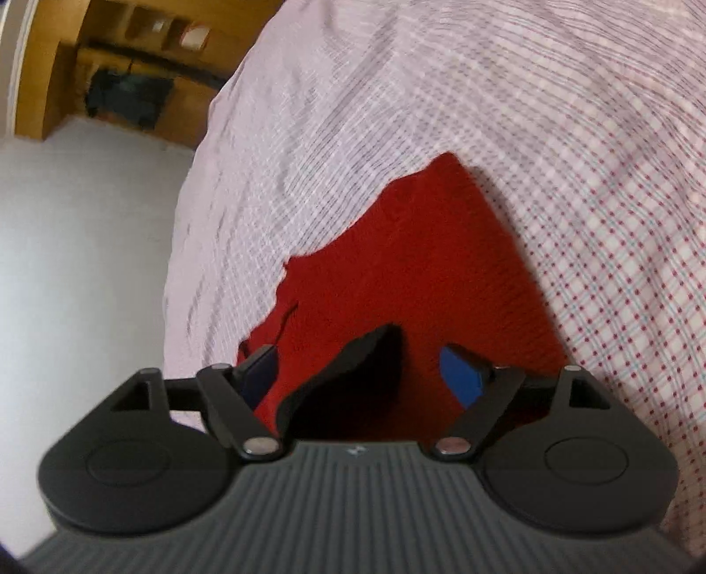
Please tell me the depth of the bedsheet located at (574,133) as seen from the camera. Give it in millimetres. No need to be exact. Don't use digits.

One hundred nineteen millimetres

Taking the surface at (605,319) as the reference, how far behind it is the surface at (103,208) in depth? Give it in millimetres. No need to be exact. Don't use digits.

One thousand nine hundred fifty-three millimetres

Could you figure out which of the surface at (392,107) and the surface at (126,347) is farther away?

The surface at (126,347)

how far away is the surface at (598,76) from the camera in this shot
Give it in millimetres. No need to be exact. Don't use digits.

One hundred eight millimetres

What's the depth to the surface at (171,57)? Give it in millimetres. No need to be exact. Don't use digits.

Two thousand ninety-nine millimetres

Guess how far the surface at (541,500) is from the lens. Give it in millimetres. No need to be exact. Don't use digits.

Thirty-nine millimetres

